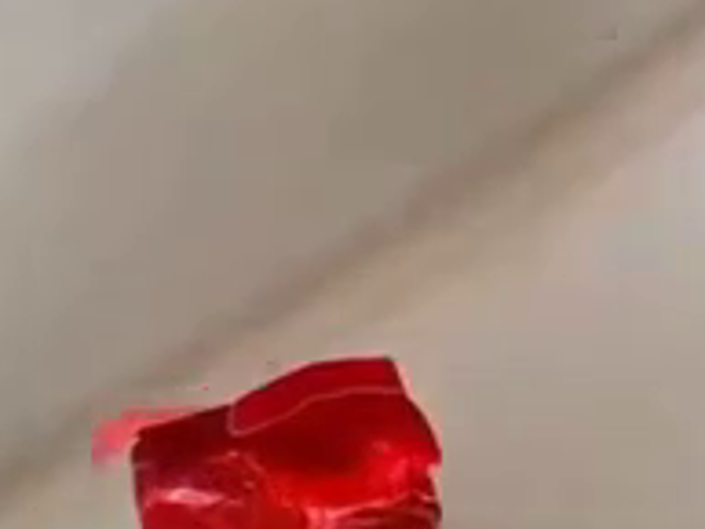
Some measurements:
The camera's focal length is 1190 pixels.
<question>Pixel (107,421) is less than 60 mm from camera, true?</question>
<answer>no</answer>
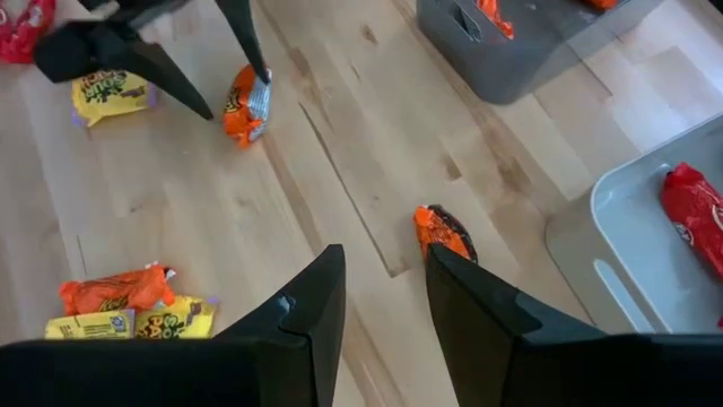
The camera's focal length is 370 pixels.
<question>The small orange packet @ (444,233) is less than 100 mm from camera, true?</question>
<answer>no</answer>
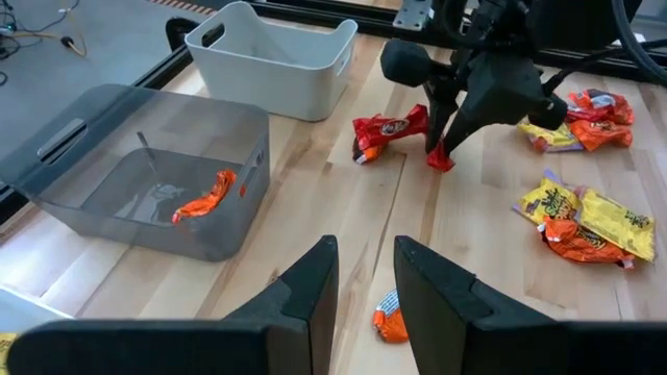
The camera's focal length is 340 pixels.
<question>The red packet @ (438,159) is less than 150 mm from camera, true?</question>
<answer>no</answer>
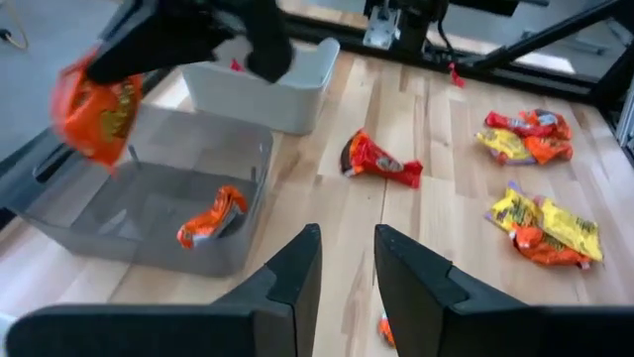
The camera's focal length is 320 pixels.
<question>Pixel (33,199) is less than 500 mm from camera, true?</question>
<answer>yes</answer>
